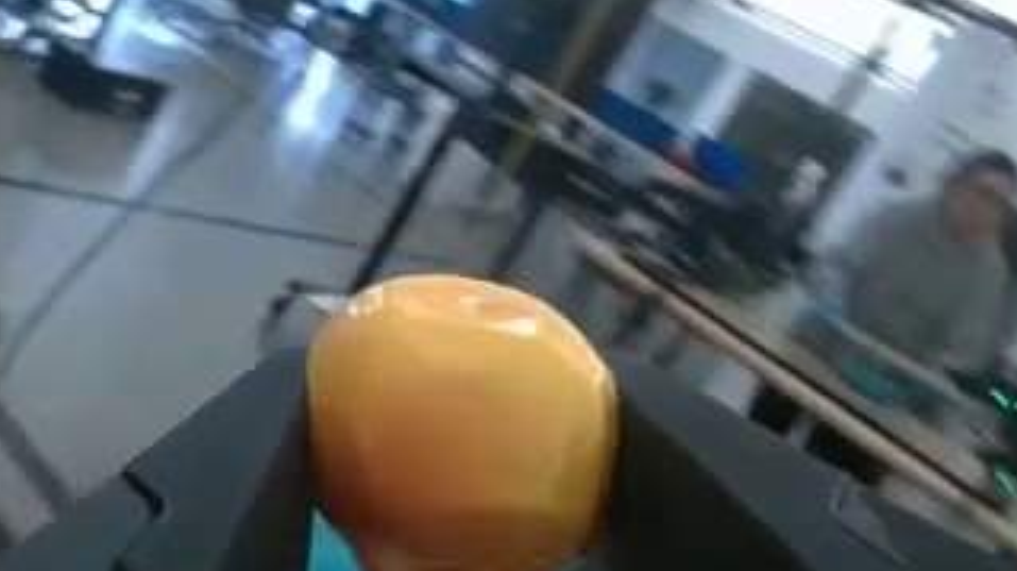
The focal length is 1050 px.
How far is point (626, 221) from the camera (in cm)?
323.6
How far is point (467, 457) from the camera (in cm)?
8.8
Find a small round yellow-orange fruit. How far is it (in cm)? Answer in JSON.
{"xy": [457, 419], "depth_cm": 9.0}
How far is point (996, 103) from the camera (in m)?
3.533
